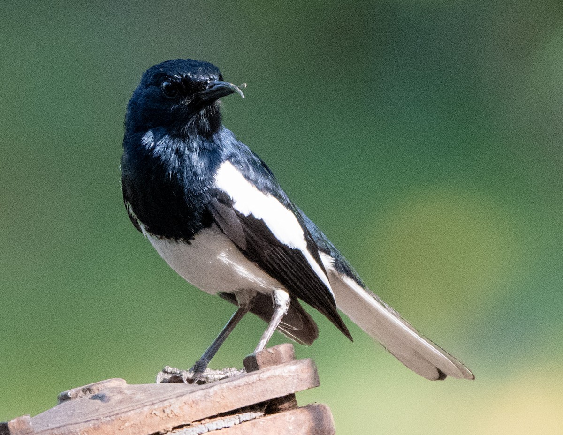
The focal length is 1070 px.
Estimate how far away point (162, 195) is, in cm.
40.9
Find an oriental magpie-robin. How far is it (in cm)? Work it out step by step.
Pixel: (242, 222)
Edges: (129, 101), (425, 377)
Apparent span = √((425 − 129)² + (377 − 101)²) = 405 px
Physical span ≈ 16.0 cm
Depth = focal length × physical span / apparent span = 1070 × 16.0 / 405 = 42.3 cm
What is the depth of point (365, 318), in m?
0.46
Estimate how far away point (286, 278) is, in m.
0.42
